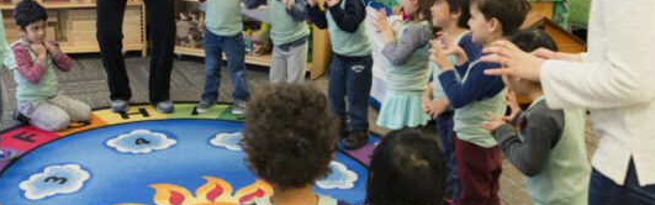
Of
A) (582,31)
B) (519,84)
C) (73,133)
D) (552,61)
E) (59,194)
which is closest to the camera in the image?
(552,61)

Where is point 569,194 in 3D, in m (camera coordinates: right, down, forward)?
(0.65, 0.25, 2.29)

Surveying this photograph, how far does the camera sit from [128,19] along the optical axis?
5.91 meters

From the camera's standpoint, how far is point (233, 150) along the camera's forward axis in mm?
4047

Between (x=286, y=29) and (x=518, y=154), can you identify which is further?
(x=286, y=29)

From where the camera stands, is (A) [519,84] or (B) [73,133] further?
(B) [73,133]

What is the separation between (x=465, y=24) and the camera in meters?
3.08

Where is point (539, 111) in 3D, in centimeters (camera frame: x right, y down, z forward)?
(56, 2, 225)

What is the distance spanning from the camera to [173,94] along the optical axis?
502 centimetres

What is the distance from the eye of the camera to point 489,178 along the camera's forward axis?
2.92 meters

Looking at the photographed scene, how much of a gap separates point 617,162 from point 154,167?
8.30ft

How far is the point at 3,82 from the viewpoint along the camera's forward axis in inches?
205

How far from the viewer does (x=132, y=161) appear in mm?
3840

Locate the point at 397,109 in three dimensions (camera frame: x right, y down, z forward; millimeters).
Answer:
(305, 30, 3687)

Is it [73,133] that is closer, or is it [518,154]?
[518,154]

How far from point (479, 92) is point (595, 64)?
1196 mm

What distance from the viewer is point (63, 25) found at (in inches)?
234

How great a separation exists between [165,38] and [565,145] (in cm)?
269

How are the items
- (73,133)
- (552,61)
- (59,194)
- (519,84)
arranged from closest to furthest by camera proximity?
(552,61) < (519,84) < (59,194) < (73,133)

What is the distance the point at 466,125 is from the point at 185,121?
2.00 meters

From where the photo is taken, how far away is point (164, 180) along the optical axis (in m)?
3.62

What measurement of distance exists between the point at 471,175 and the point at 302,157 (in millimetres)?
1361

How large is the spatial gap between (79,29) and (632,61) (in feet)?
16.2
